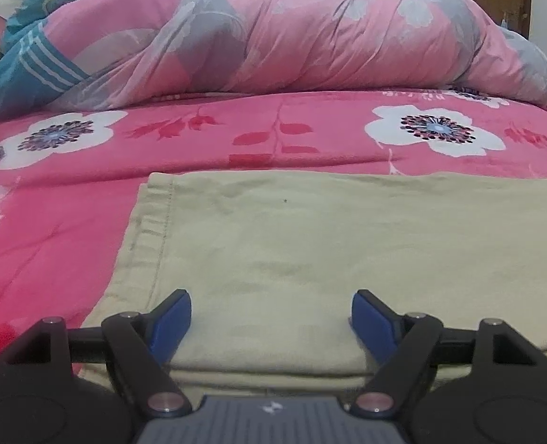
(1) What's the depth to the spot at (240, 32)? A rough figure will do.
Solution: The depth is 56 cm.
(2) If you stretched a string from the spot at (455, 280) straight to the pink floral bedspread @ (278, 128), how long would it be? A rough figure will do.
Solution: That's roughly 37 cm.
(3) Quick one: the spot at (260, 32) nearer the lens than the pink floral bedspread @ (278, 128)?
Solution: no
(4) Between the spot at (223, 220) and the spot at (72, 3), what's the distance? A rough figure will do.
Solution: Around 62 cm.
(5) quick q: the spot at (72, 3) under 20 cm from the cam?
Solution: no
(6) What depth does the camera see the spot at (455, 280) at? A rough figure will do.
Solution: Looks like 17 cm.
